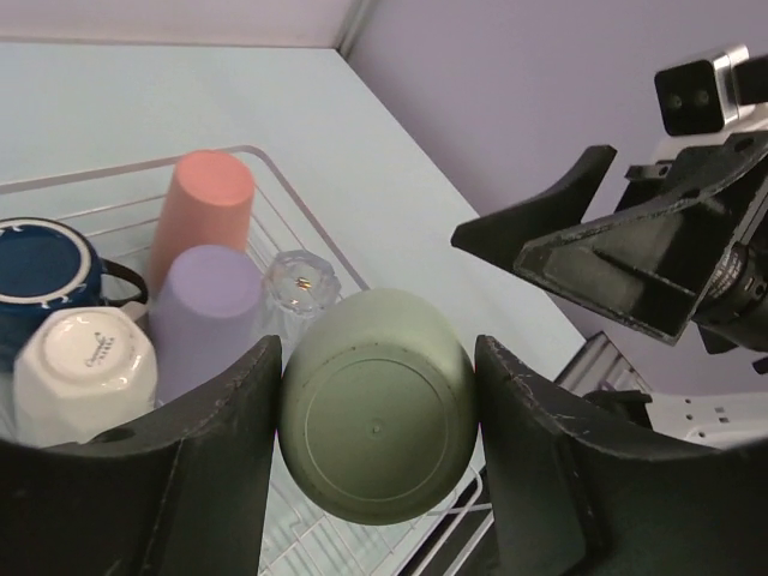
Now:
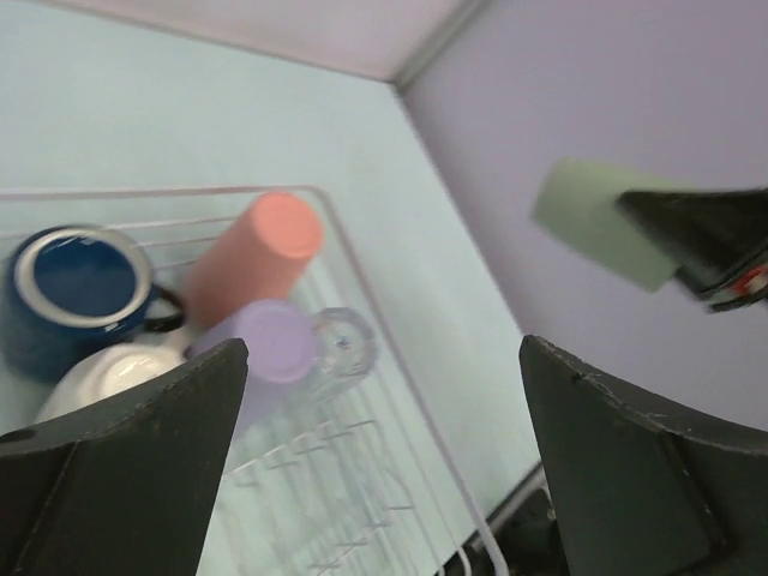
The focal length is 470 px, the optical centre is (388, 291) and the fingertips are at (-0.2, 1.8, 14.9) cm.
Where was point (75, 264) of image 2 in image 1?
[12, 250]
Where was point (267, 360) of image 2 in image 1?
[210, 298]
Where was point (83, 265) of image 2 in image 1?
[21, 250]
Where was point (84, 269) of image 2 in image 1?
[23, 253]
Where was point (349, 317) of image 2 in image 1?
[306, 258]
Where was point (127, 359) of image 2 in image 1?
[67, 320]
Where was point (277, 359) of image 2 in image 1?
[223, 297]
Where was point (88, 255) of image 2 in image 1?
[24, 241]
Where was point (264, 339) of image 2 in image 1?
[205, 281]
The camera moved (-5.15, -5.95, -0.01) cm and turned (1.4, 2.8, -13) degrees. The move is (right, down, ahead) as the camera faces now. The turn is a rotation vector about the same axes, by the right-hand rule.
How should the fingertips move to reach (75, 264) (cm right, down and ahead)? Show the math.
In image 1: (12, 250)
Lens distortion: small
Without the rotation = (12, 250) rotated by (-1.4, -2.8, 13) degrees = (-7, 171)
Disparity in y = 171 - 264 = -93 px
Pixels from centre = 171 - 291 = -120 px
Depth = (focal length * move down - pixels from centre * move ahead) / disparity = (470 * (-5.95) - (-120) * (-0.01)) / (-93) = (-2796.5 - 1.2) / (-93) = -2797.7 / (-93) = 30.1 cm
Right of the camera ~ -20.3 cm
Down from the camera ~ -1.7 cm
Offset = (right, down, depth) - fingertips = (-20.3, -1.7, 30.1) - (-0.2, 1.8, 14.9) = (-20.1, -3.5, 15.2) cm
Between the fingers? no
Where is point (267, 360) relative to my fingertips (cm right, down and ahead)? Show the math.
In image 1: (210, 298)
Lens distortion: small
Without the rotation = (210, 298) rotated by (-1.4, -2.8, 13) degrees = (185, 266)
Disparity in y = 266 - 360 = -94 px
Pixels from centre = 266 - 291 = -25 px
Depth = (focal length * move down - pixels from centre * move ahead) / disparity = (470 * (-5.95) - (-25) * (-0.01)) / (-94) = (-2796.5 - 0.25) / (-94) = -2796.75 / (-94) = 29.8 cm
Right of the camera = (x - centre x) * depth / focal length = (267 - 388) * 29.8 / 470 = -7.7 cm
Down from the camera = (y - centre y) * depth / focal length = (360 - 291) * 29.8 / 470 = 4.4 cm
Offset = (right, down, depth) - fingertips = (-7.7, 4.4, 29.8) - (-0.2, 1.8, 14.9) = (-7.5, 2.6, 14.9) cm
Between the fingers? no
